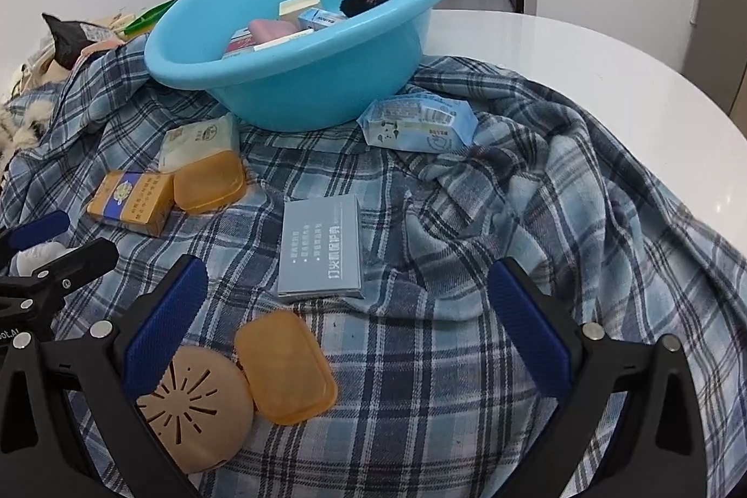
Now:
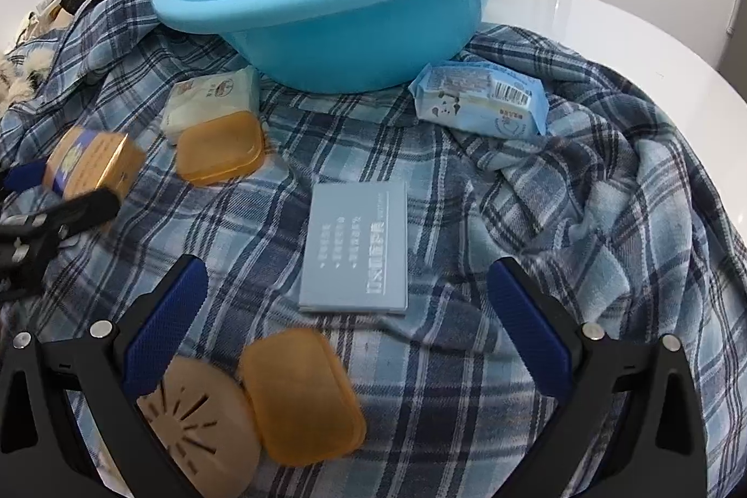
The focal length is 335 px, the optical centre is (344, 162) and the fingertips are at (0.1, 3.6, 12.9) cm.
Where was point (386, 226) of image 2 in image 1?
[341, 228]
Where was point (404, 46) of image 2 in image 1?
[355, 87]
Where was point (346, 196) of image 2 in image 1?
[309, 209]
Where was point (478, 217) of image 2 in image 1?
[414, 215]
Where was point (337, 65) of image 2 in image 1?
[302, 108]
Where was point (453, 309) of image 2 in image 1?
[398, 287]
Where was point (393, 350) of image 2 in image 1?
[356, 326]
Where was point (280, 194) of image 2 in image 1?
[260, 214]
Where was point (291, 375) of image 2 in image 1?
[276, 351]
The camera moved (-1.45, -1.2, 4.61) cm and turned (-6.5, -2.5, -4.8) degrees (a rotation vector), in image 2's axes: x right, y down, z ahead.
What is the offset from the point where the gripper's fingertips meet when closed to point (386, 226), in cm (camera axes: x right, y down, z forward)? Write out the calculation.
In image 1: (341, 228)
Lens distortion: small
Without the rotation = (341, 228) rotated by (6.5, 2.5, 4.8) degrees = (352, 189)
Parallax in y = 189 - 226 = -37 px
Pixels from centre = 189 - 162 = 27 px
Depth = (focal length · move down - pixels from centre · move ahead) / parallax = (335 · (-1.2) - 27 · 4.61) / (-37) = (-402 - 124.47) / (-37) = -526.47 / (-37) = 14.2 cm
Right of the camera = (x - centre x) · depth / focal length = (386 - 344) · 14.2 / 335 = 1.8 cm
Down from the camera = (y - centre y) · depth / focal length = (226 - 162) · 14.2 / 335 = 2.7 cm
Offset = (right, down, depth) - fingertips = (1.8, 2.7, 14.2) - (0.1, 3.6, 12.9) = (1.7, -0.9, 1.3) cm
Is that point where the fingertips would close? maybe
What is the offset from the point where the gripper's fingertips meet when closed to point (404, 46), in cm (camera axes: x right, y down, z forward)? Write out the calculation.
In image 1: (355, 87)
Lens distortion: too large to triangulate
Depth by eye ≈ 19.0 cm
Right of the camera ≈ 3.6 cm
Down from the camera ≈ -6.9 cm
Offset = (right, down, depth) - fingertips = (3.6, -6.9, 19.0) - (0.1, 3.6, 12.9) = (3.5, -10.5, 6.1) cm
Is that point where the fingertips would close? no
